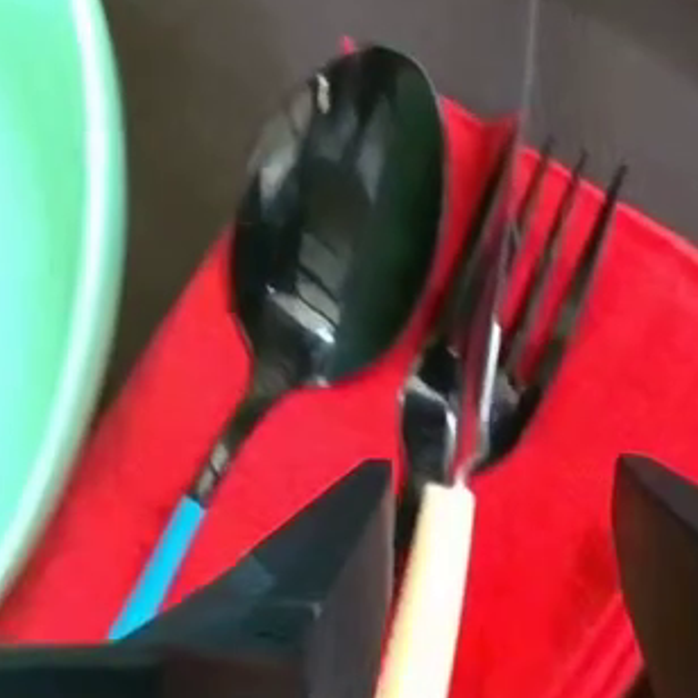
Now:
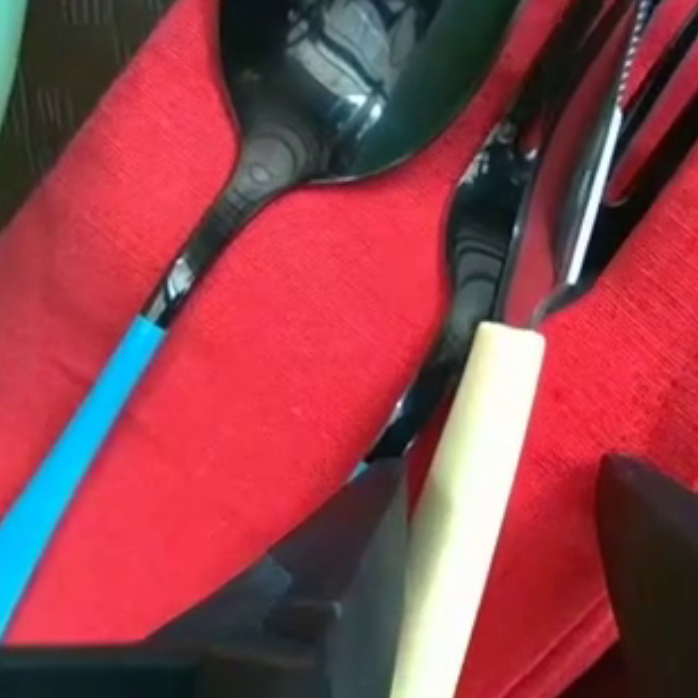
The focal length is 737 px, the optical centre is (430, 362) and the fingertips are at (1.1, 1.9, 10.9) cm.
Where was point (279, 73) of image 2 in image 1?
[268, 318]
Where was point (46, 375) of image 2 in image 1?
[121, 546]
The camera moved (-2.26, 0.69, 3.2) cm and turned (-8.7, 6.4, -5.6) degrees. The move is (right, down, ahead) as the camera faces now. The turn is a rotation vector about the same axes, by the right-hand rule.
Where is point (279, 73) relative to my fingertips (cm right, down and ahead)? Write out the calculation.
Match in image 1: (268, 318)
Lens distortion: small
Without the rotation = (268, 318) rotated by (8.7, -6.4, 5.6) degrees = (185, 180)
Shift in y = 180 − 73 = 107 px
Pixels from centre = 180 − 362 = -182 px
Depth = (focal length × move down − pixels from centre × move ahead) / shift = (737 × 0.69 − (-182) × 3.2) / 107 = (508.53 − (-582.4)) / 107 = 1090.93 / 107 = 10.2 cm
Right of the camera = (x − centre x) × depth / focal length = (279 − 430) × 10.2 / 737 = -2.1 cm
Down from the camera = (y − centre y) × depth / focal length = (73 − 362) × 10.2 / 737 = -4.0 cm
From the fingertips = (right, down, depth) − fingertips = (-2.1, -4.0, 10.2) − (1.1, 1.9, 10.9) = (-3.2, -5.9, -0.7) cm
Between the fingers? no
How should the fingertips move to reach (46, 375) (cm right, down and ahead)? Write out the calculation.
Match in image 1: (121, 546)
Lens distortion: small
Without the rotation = (121, 546) rotated by (8.7, -6.4, 5.6) degrees = (16, 402)
Shift in x = 16 − 46 = -30 px
Pixels from centre = 16 − 430 = -414 px
Depth = (focal length × move right − pixels from centre × move ahead) / shift = (737 × (-2.26) − (-414) × 3.2) / (-30) = (-1665.62 − (-1324.8)) / (-30) = -340.82 / (-30) = 11.4 cm
Right of the camera = (x − centre x) × depth / focal length = (46 − 430) × 11.4 / 737 = -5.9 cm
Down from the camera = (y − centre y) × depth / focal length = (375 − 362) × 11.4 / 737 = 0.2 cm
From the fingertips = (right, down, depth) − fingertips = (-5.9, 0.2, 11.4) − (1.1, 1.9, 10.9) = (-7.0, -1.7, 0.5) cm
Between the fingers? no
